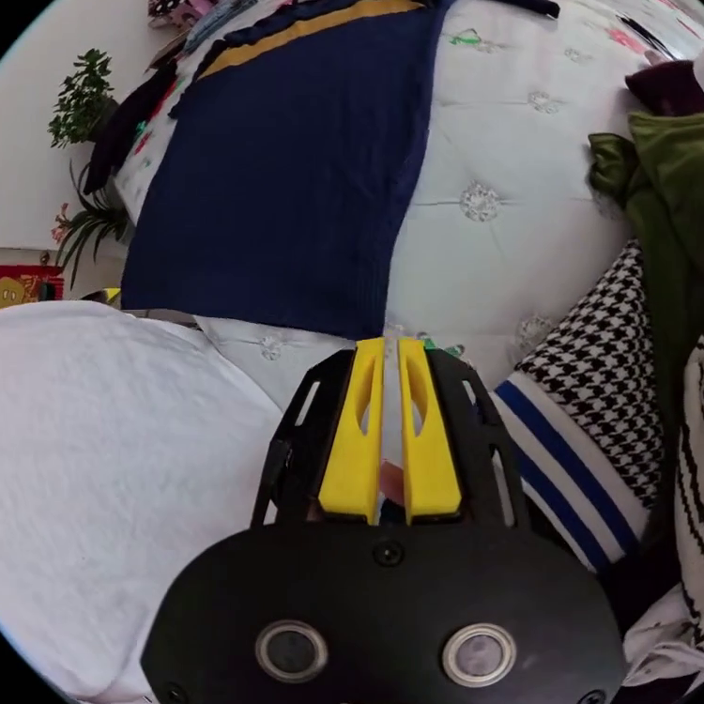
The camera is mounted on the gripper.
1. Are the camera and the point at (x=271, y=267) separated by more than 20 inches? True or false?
false
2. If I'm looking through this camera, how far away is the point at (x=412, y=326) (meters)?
It's 0.241 meters away.
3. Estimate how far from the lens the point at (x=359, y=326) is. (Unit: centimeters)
Roughly 26.0 centimeters from the viewpoint.
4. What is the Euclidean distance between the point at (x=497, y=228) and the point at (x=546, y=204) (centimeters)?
Approximately 5.7 centimeters.
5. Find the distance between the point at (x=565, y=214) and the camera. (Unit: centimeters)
The depth is 17.0 centimeters.
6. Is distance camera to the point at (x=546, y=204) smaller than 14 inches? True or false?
true
